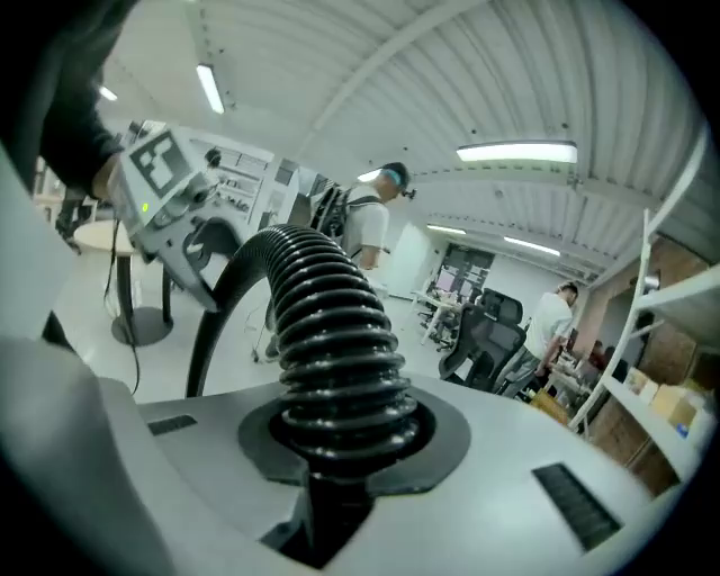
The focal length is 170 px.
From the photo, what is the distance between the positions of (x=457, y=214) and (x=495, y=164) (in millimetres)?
2253

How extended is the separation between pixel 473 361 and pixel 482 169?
262.1 centimetres

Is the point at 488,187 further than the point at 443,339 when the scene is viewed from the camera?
No

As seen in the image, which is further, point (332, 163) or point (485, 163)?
point (332, 163)

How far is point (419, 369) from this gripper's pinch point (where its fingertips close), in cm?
219.6

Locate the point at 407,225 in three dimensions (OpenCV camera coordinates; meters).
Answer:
(1.487, -1.778, 4.778)

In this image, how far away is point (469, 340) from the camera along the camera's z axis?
1123 mm

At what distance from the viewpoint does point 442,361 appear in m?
1.284

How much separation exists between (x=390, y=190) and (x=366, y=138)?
2.317 m

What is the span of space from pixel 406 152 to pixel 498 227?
2.819 m

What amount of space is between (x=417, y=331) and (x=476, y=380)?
2237mm

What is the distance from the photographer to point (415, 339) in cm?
282.6

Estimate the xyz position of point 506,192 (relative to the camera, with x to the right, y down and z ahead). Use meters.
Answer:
(2.492, -1.549, 2.094)

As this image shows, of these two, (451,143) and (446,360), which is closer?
(446,360)

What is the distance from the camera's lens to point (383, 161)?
9.528ft

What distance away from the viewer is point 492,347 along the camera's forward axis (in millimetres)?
956

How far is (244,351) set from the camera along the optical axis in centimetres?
123.1

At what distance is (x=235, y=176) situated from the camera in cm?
301.3

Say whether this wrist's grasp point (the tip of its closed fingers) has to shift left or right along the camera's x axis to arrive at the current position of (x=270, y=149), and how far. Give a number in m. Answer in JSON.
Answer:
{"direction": "left", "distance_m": 2.102}

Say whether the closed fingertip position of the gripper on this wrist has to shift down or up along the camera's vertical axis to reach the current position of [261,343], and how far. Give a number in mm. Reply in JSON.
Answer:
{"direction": "down", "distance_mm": 482}

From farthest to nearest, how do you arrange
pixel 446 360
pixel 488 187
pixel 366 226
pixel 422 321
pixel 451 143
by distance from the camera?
pixel 422 321 > pixel 488 187 > pixel 451 143 > pixel 446 360 > pixel 366 226

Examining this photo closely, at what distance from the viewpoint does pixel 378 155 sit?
2751 millimetres

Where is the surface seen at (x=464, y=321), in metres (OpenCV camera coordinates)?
(0.832, 0.278, 1.193)

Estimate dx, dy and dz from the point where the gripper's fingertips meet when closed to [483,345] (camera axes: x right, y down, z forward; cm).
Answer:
(90.1, 37.6, 91.0)

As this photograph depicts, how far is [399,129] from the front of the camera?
6.223 feet

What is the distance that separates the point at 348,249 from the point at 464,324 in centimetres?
104.5

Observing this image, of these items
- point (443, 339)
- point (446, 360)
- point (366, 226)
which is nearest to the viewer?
point (366, 226)
